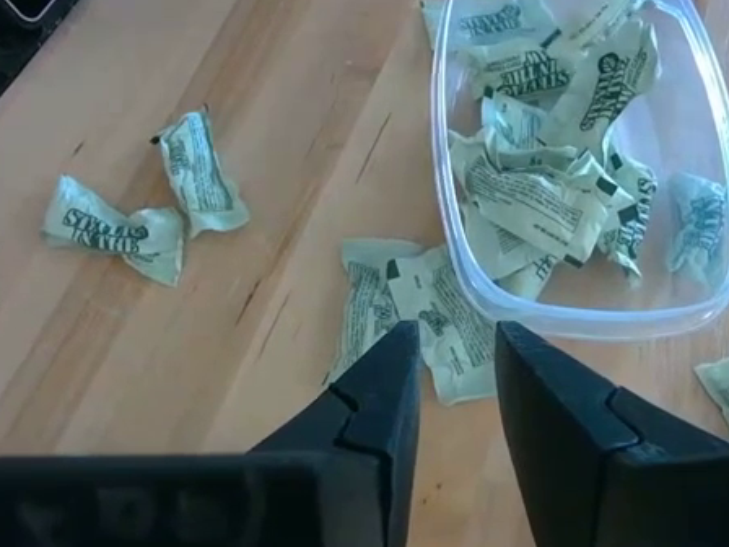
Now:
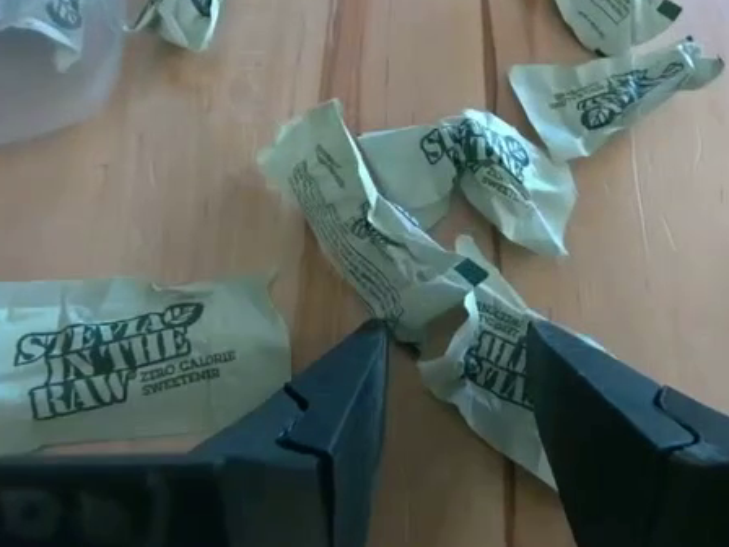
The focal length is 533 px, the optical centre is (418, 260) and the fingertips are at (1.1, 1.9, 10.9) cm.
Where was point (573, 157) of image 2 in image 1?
out of view
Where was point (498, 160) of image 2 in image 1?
out of view
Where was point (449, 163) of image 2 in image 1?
out of view
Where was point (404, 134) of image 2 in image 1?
out of view
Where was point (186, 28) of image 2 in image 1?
[701, 272]
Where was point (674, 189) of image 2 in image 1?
out of view
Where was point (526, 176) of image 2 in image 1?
out of view
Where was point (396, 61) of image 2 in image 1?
out of view
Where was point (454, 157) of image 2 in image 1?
out of view
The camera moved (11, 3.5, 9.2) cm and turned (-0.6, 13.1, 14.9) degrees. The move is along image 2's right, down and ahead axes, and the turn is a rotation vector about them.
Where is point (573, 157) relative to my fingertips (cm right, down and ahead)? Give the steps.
Same point in image 1: out of view, so can't triangulate
Depth by eye ≈ 13.3 cm
Right of the camera = (x - centre x) · depth / focal length = (573 - 418) · 13.3 / 533 = 3.9 cm
Down from the camera = (y - centre y) · depth / focal length = (157 - 260) · 13.3 / 533 = -2.6 cm
From the fingertips = (right, down, depth) - fingertips = (3.9, -2.6, 13.3) - (1.1, 1.9, 10.9) = (2.8, -4.5, 2.4) cm
If I closed now, would that point be between the fingertips? no
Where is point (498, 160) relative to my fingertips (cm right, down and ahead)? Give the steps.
Same point in image 1: out of view, so can't triangulate
Depth by eye ≈ 11.9 cm
Right of the camera = (x - centre x) · depth / focal length = (498 - 418) · 11.9 / 533 = 1.8 cm
Down from the camera = (y - centre y) · depth / focal length = (160 - 260) · 11.9 / 533 = -2.2 cm
From the fingertips = (right, down, depth) - fingertips = (1.8, -2.2, 11.9) - (1.1, 1.9, 10.9) = (0.7, -4.1, 1.0) cm
If I closed now, would that point be between the fingertips? no
